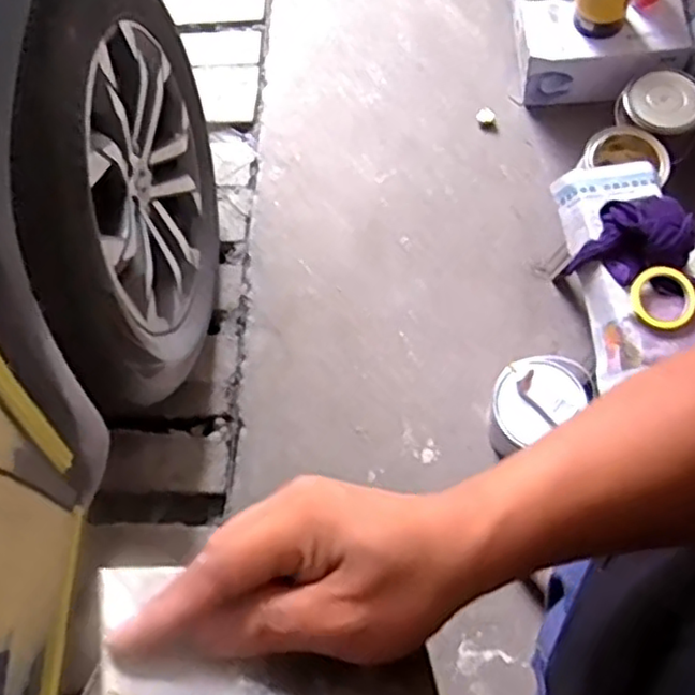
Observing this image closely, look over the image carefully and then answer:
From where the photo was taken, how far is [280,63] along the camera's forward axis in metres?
1.704

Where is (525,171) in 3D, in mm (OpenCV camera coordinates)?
(385, -382, 1533)

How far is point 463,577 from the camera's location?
0.994 feet

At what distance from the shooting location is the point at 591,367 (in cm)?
123.8

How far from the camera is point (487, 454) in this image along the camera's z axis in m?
1.346

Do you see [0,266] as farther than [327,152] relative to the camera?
No

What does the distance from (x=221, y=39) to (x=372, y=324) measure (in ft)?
2.789

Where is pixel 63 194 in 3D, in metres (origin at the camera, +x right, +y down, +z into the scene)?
(-0.338, -0.184, 0.889)

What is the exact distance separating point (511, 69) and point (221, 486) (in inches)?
42.46

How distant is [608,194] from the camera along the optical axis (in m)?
1.200

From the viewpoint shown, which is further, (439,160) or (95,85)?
(439,160)

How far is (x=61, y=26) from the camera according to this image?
0.896m

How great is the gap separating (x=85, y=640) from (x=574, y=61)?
140.6cm

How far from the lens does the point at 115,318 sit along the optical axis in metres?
1.031

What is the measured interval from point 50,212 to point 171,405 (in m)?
0.678

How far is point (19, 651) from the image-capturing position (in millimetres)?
811

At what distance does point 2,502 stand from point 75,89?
0.502m

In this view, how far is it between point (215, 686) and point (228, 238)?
4.444 feet

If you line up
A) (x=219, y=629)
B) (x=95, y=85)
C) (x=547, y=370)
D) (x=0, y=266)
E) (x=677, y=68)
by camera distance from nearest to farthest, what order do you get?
(x=219, y=629) → (x=0, y=266) → (x=95, y=85) → (x=547, y=370) → (x=677, y=68)

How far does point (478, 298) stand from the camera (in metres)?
1.462

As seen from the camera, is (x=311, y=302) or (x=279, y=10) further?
(x=279, y=10)

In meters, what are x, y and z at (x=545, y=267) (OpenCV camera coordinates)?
(0.400, -0.161, 1.446)

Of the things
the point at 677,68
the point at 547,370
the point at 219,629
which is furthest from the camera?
the point at 677,68
